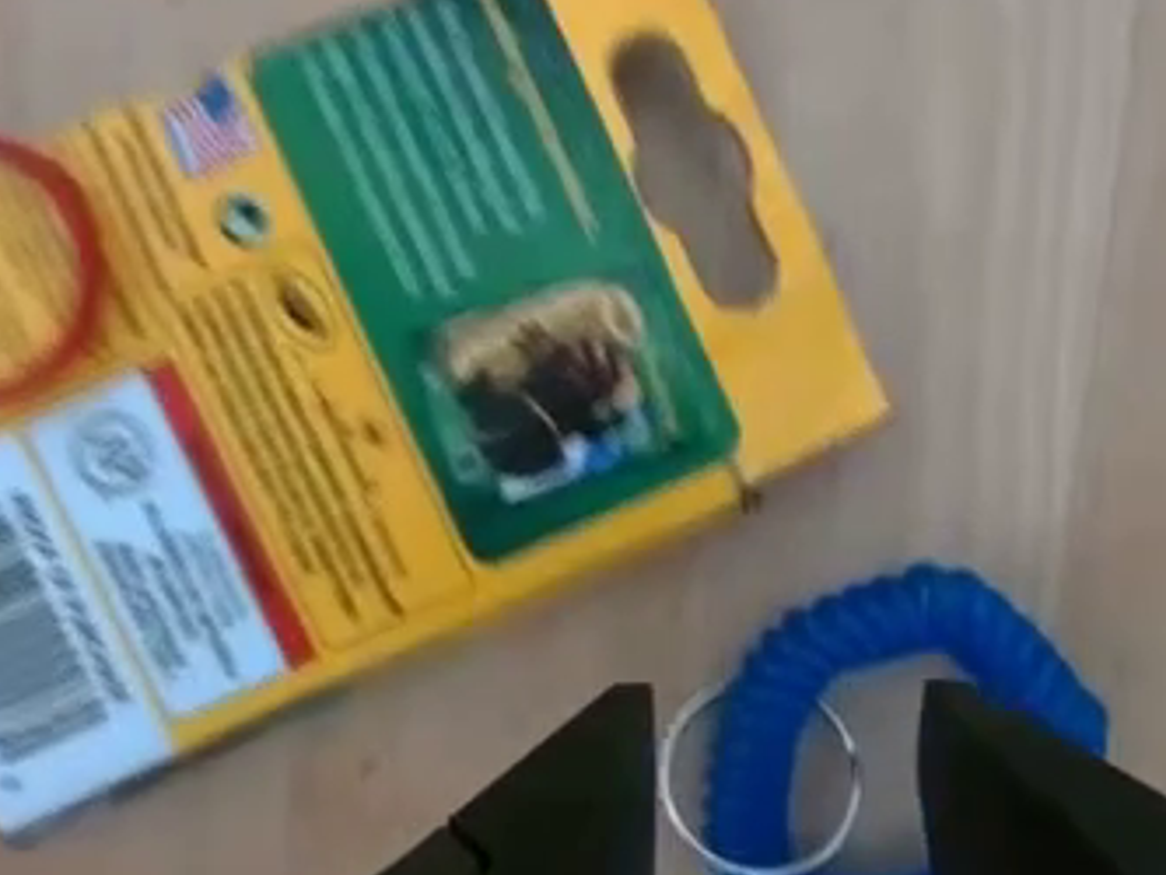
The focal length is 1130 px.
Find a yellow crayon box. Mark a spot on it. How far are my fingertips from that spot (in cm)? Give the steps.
Where the fingertips would meet: pixel (784, 726), depth ≈ 10.9 cm
Yellow crayon box: pixel (306, 355), depth ≈ 12.6 cm
Ahead = object depth - fingertip depth = 12.6 - 10.9 = 1.7 cm
Right of the fingertips ≈ -5.2 cm
Down from the fingertips ≈ -3.9 cm
Straight-line distance = √(ahead² + right² + down²) = √(1.7² + (-5.2)² + (-3.9)²) = 6.7 cm
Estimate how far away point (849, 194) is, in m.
0.14
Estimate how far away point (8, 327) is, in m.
0.12
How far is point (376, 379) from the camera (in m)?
0.13
